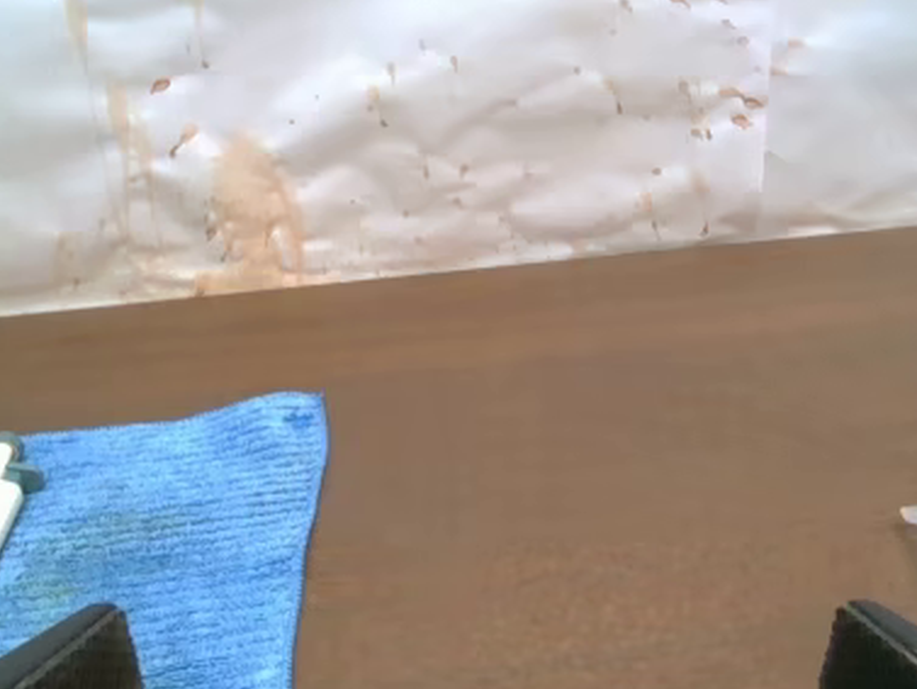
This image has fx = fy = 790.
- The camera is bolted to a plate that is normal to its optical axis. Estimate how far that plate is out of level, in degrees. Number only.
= 61
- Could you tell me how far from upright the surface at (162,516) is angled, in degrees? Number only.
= 89
